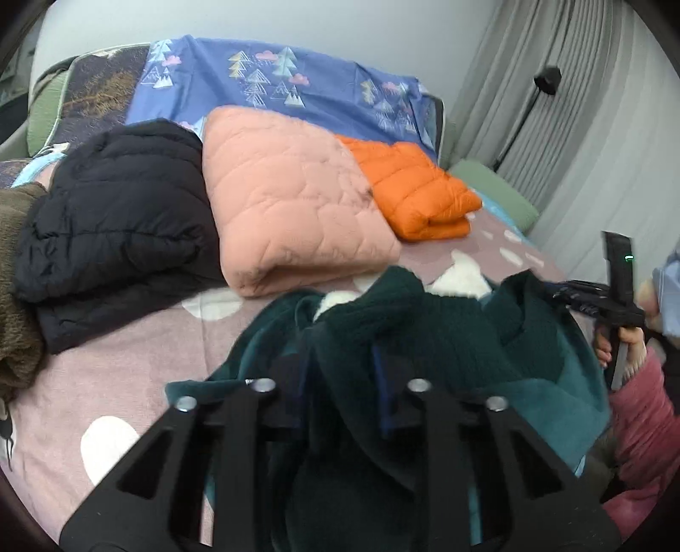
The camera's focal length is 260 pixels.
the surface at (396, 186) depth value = 41 cm
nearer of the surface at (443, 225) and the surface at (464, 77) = the surface at (443, 225)
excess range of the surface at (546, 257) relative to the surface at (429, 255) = 28 cm
